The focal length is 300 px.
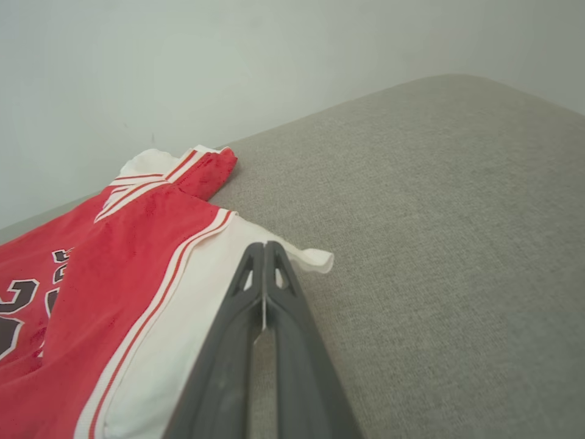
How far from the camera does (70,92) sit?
1.575 ft

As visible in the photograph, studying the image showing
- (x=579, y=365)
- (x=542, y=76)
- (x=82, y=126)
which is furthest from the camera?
(x=542, y=76)

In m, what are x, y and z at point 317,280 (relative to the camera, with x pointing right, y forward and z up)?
(0.015, 0.181, -0.037)

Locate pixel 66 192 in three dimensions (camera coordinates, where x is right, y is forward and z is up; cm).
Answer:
(-45.7, 57.3, 5.5)

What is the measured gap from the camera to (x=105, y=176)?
1.860 ft

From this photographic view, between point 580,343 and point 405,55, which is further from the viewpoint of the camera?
point 405,55

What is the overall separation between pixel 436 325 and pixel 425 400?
0.121 feet

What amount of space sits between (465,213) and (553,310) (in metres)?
0.075

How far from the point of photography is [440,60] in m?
0.544

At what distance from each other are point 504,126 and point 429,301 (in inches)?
7.79

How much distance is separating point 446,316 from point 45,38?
0.627 metres

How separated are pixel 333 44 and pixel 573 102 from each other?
51.2 centimetres

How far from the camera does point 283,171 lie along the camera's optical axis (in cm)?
29.2

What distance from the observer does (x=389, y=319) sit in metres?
0.155

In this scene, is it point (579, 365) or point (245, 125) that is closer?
point (579, 365)

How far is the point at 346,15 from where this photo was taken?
19.18 inches

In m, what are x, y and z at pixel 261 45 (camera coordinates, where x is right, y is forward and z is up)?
(-0.049, 0.491, 0.278)

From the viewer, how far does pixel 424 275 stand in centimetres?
16.9

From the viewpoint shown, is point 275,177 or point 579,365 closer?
point 579,365

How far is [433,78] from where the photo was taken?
41.5cm

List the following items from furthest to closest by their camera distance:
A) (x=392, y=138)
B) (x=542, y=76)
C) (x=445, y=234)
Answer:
(x=542, y=76) → (x=392, y=138) → (x=445, y=234)

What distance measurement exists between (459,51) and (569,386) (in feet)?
1.910

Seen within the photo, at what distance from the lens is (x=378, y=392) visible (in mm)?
131
